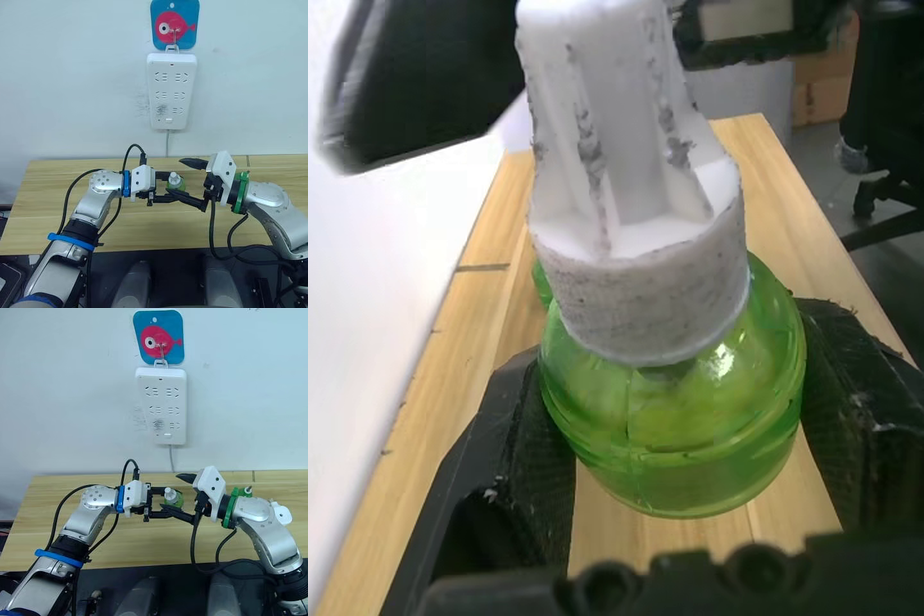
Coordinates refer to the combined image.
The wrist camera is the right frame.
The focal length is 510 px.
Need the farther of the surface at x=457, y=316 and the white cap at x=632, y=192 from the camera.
That would be the surface at x=457, y=316.

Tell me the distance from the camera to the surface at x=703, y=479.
It's 2.8 inches away.

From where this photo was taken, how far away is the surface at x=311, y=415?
11.4 inches from the camera.

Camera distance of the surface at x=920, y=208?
I'd estimate 35.6 inches.

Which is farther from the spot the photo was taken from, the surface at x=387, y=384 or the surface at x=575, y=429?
The surface at x=387, y=384 sits farther back.

